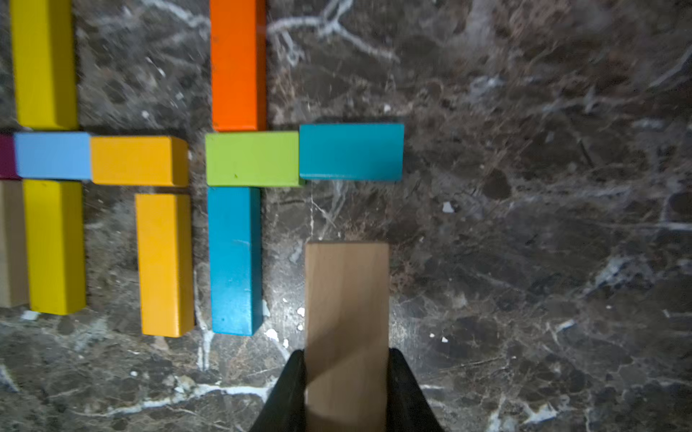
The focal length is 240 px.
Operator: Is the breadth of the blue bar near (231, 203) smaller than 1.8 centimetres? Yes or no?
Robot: no
